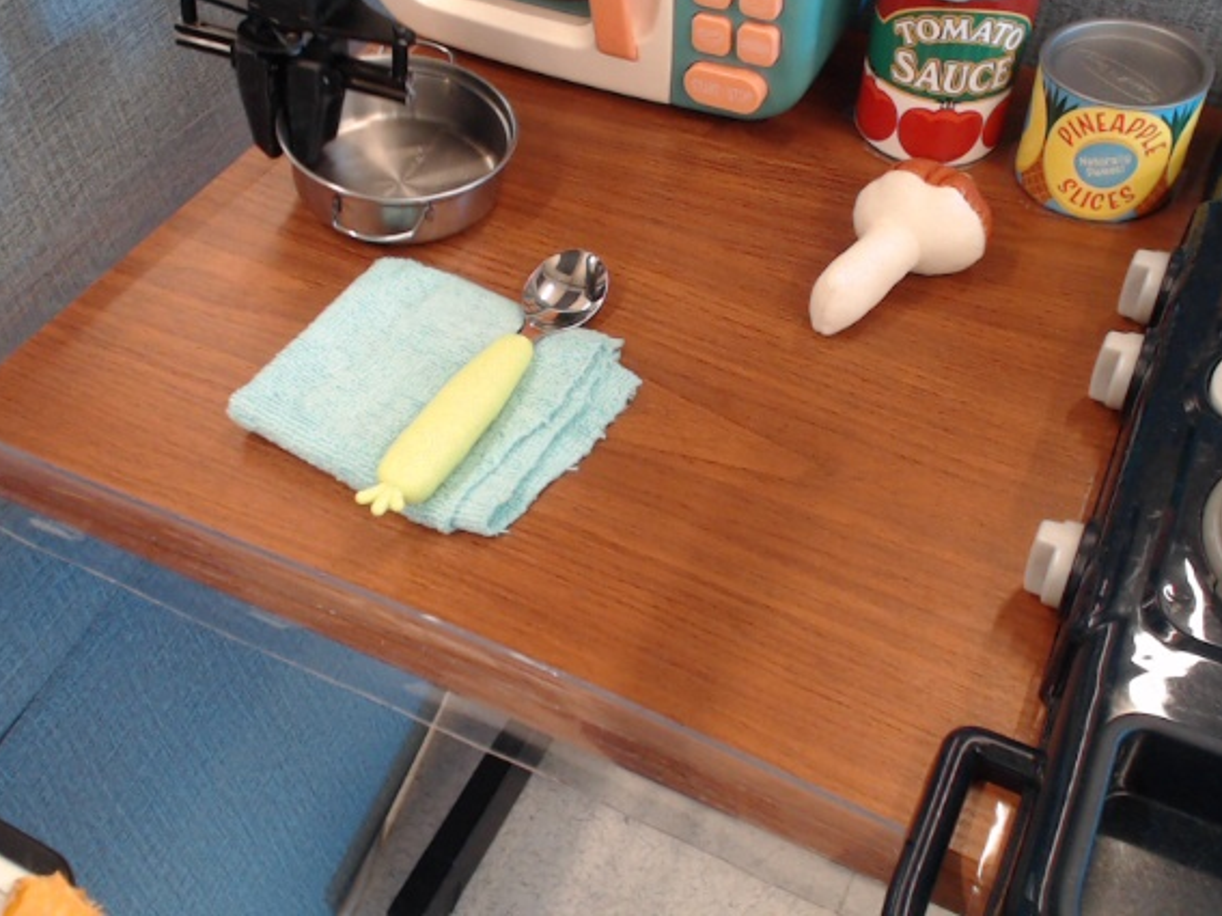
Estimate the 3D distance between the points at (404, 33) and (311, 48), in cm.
4.5
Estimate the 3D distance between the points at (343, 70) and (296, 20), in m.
0.027
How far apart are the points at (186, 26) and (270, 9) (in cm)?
4.7
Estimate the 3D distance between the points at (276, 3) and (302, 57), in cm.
2.6
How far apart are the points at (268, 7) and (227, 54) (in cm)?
3.9
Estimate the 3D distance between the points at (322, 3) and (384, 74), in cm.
3.6
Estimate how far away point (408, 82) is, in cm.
53.3
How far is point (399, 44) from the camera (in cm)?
51.7
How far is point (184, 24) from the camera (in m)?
0.540
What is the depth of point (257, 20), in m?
0.520
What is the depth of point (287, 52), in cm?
53.4
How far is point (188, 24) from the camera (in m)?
0.540
